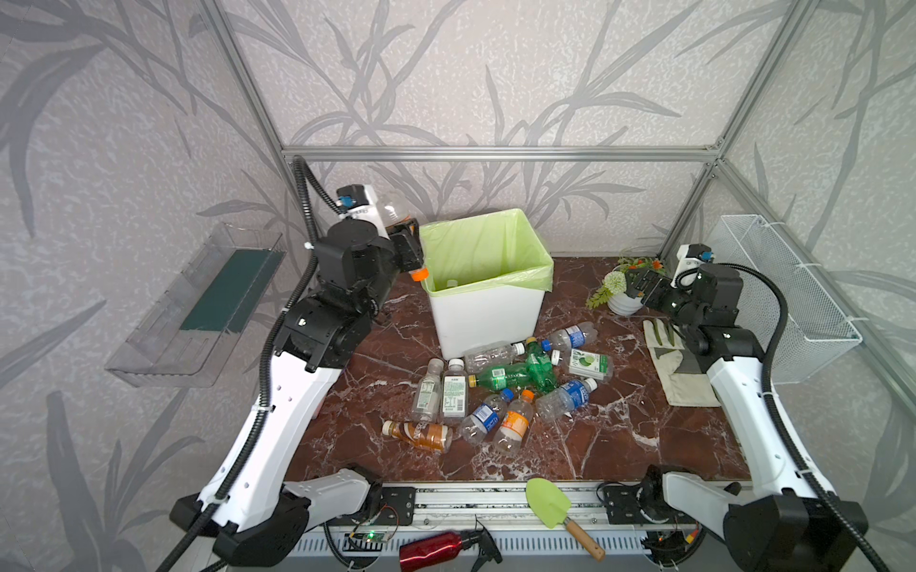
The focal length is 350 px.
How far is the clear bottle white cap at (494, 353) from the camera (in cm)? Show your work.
Actual span ≈ 17.4 cm
Edges: (464, 362), (525, 344)
Span in the image = √((525 − 464)² + (362 − 344)²) = 64 px
Depth = focal length × actual span ÷ span in the image = 350 × 17.4 ÷ 64 = 95.2 cm
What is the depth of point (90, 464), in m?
0.515
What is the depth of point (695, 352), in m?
0.544
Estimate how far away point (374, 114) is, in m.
0.911
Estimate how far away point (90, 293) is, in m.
0.511
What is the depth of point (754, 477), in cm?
43.3
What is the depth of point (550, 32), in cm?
77.7
